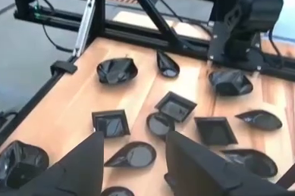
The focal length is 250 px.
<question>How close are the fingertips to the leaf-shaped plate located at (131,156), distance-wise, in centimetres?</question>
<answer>29.8</answer>
